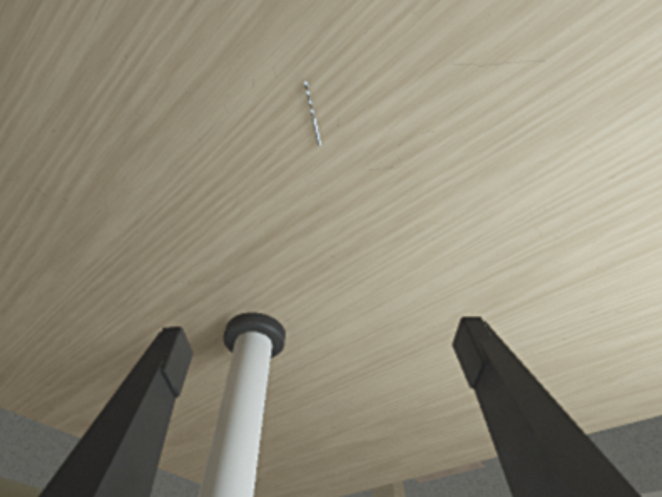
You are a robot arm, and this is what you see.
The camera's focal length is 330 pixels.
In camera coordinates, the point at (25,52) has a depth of twenty-six centimetres.
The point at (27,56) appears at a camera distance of twenty-six centimetres.
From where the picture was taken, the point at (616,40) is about twenty-eight centimetres away.
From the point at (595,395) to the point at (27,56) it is ninety centimetres.
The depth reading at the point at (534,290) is forty-five centimetres.
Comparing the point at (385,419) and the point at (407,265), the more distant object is the point at (385,419).
